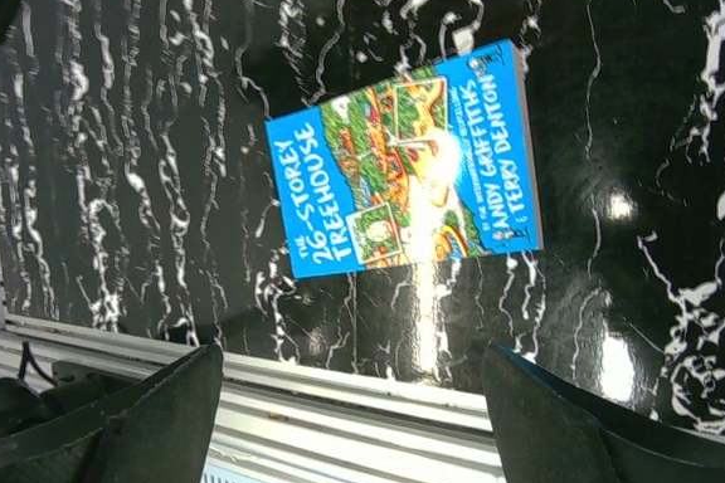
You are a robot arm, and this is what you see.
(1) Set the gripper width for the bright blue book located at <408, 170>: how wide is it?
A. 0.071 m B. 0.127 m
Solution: B
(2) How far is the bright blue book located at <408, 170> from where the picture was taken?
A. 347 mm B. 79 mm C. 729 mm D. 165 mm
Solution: A
